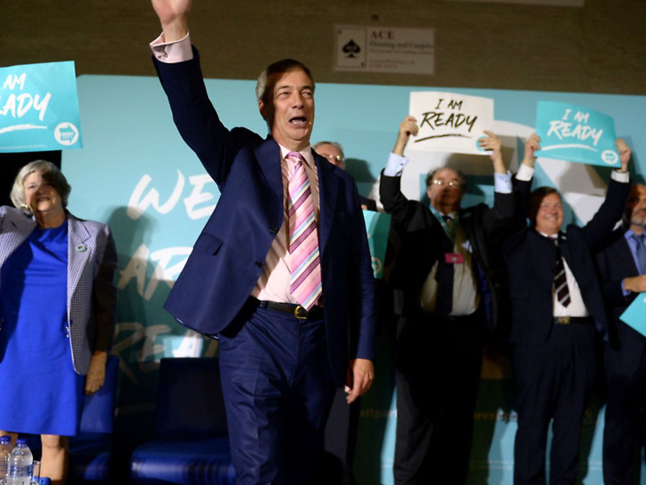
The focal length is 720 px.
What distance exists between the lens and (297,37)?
5481 mm

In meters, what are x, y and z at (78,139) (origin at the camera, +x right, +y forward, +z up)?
(-1.04, 3.09, 0.44)

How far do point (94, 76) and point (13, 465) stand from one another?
2668mm

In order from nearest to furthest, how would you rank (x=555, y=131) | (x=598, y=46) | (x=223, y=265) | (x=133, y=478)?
(x=223, y=265), (x=133, y=478), (x=555, y=131), (x=598, y=46)

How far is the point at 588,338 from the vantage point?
154 inches

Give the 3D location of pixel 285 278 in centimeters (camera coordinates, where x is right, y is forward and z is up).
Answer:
(-11, 207, -10)

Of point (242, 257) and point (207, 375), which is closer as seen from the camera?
point (242, 257)

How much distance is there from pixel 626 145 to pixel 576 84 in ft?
4.83

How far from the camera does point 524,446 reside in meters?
3.86

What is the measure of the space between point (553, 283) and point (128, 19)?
3642 millimetres

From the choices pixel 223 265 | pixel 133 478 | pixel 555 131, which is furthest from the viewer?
pixel 555 131

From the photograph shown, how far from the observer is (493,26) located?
5.56m

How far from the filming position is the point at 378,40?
214 inches

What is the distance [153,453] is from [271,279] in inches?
68.2

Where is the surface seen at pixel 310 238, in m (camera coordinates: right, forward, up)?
(-0.04, 2.13, 0.01)

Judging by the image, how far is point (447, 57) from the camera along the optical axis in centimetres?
554

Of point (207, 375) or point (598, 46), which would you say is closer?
point (207, 375)

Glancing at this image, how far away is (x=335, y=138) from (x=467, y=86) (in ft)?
5.31

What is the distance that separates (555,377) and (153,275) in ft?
7.69

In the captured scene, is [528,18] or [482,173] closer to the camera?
[482,173]

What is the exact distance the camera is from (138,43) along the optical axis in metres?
5.40

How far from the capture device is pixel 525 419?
3.89 meters

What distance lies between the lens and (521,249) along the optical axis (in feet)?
13.3
